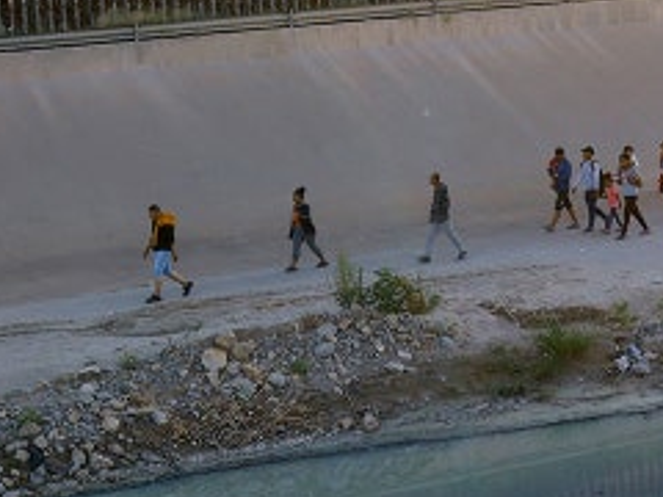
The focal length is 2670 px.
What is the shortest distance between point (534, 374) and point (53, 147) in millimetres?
8827

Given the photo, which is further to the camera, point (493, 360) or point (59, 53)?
point (59, 53)

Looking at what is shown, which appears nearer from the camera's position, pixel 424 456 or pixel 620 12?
pixel 424 456

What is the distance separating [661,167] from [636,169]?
54.7 inches

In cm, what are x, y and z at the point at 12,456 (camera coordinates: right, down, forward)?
(-290, 190, 2437)

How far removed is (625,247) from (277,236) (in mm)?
4285

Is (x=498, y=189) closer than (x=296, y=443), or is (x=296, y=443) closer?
(x=296, y=443)

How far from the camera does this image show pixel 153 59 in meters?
34.6

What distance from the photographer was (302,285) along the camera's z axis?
96.5 ft

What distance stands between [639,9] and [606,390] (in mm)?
12773

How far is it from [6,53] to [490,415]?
1071cm

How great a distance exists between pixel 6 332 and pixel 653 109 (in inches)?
469

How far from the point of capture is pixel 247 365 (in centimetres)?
2572

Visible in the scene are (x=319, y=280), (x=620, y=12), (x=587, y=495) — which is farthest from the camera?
(x=620, y=12)

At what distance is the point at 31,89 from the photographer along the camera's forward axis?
33722 mm

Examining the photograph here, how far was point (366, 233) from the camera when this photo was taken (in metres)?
32.6

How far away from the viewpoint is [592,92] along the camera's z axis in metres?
36.2

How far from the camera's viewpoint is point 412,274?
29.7m

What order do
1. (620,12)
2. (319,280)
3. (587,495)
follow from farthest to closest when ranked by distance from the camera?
(620,12), (319,280), (587,495)

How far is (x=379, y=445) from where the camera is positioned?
82.6ft

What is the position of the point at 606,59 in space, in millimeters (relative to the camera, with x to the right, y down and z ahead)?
(3804, -2620, 36875)

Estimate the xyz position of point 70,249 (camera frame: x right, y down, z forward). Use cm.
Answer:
(-308, 2, 3158)

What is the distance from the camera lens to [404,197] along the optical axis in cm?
3344
